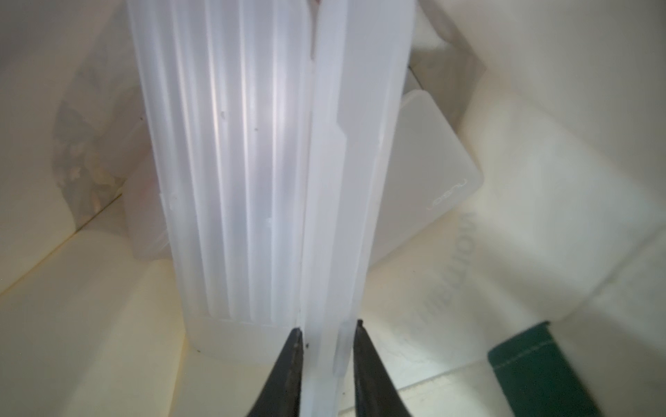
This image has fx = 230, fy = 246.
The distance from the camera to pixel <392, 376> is 6.2 inches.
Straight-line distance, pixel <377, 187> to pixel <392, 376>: 5.8 inches.
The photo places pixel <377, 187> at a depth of 2.7 inches.
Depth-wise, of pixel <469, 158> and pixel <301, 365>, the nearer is pixel <301, 365>.
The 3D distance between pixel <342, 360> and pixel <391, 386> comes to 1.0 inches.
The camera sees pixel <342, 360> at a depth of 3.4 inches.
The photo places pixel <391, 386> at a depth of 2.6 inches.
